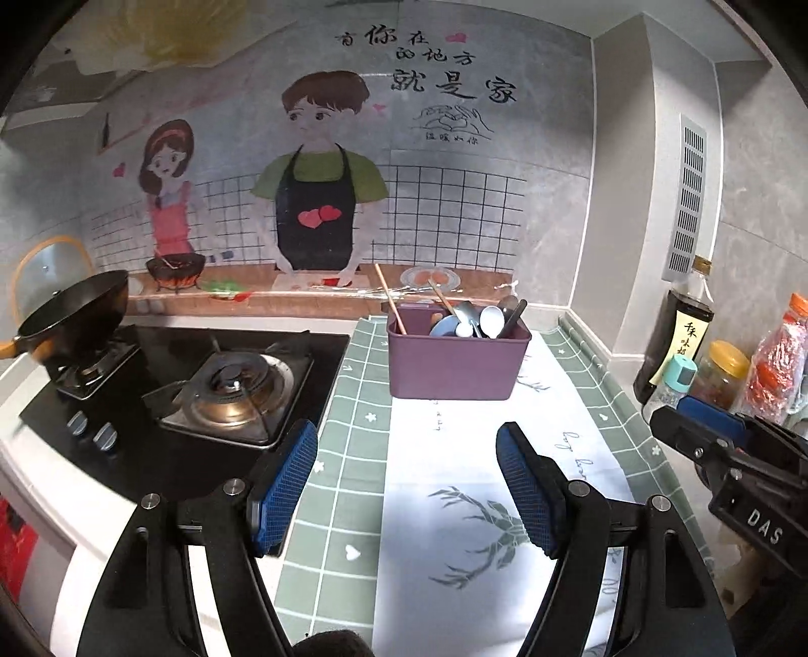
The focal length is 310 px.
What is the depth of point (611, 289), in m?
0.46
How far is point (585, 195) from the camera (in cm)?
50.1
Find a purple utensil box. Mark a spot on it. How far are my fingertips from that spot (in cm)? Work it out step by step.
Where the fingertips would meet: pixel (404, 422), depth ≈ 13.1 cm
Purple utensil box: pixel (427, 368), depth ≈ 40.3 cm
Ahead = object depth - fingertip depth = 40.3 - 13.1 = 27.2 cm
Right of the fingertips ≈ 3.0 cm
Down from the fingertips ≈ -0.1 cm
Distance = √(ahead² + right² + down²) = √(27.2² + 3.0² + (-0.1)²) = 27.4 cm
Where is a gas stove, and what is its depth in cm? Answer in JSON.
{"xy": [175, 411], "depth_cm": 34.9}
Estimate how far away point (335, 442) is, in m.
0.35
